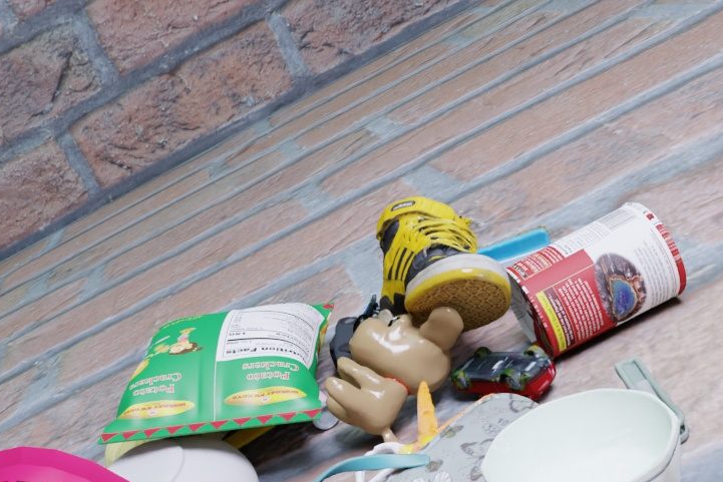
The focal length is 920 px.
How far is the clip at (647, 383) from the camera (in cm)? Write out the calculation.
Opposite edges: (620, 361), (686, 441)
True span across the view ≈ 7.1 cm
Apparent span = √((686 − 620)² + (441 − 361)²) = 104 px
Distance from the camera = focal length × true span ÷ apparent span = 920 × 7.1 ÷ 104 = 62.8 cm
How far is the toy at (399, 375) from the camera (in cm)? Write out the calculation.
Opposite edges: (446, 307), (371, 434)
True span across the view ≈ 12.5 cm
Apparent span = √((446 − 371)² + (434 − 307)²) = 147 px
Distance from the camera = focal length × true span ÷ apparent span = 920 × 12.5 ÷ 147 = 78.2 cm
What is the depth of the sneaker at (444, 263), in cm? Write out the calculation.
Opposite edges: (381, 289), (511, 289)
True span across the view ≈ 11.4 cm
Apparent span = 511 − 381 = 130 px
Distance from the camera = focal length × true span ÷ apparent span = 920 × 11.4 ÷ 130 = 80.7 cm
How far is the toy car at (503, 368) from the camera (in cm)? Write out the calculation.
Opposite edges: (452, 372), (554, 379)
True span across the view ≈ 8.3 cm
Apparent span = √((554 − 452)² + (379 − 372)²) = 102 px
Distance from the camera = focal length × true span ÷ apparent span = 920 × 8.3 ÷ 102 = 74.9 cm
